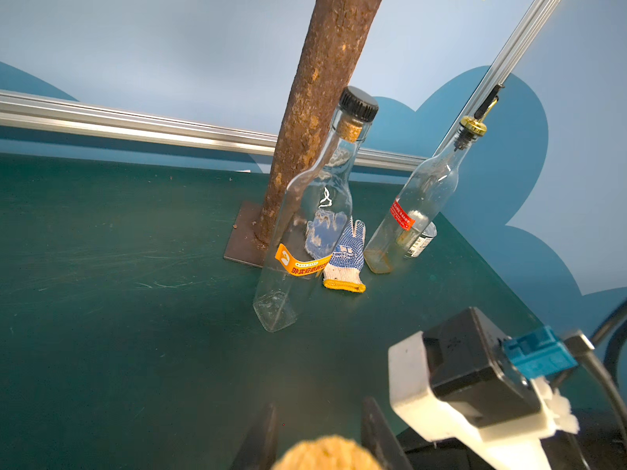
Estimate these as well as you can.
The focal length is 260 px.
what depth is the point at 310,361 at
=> That's 323 millimeters.
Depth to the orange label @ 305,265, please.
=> Around 257 millimeters.
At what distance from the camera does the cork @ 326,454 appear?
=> The depth is 65 millimeters.
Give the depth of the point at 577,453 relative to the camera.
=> Close to 113 millimeters.
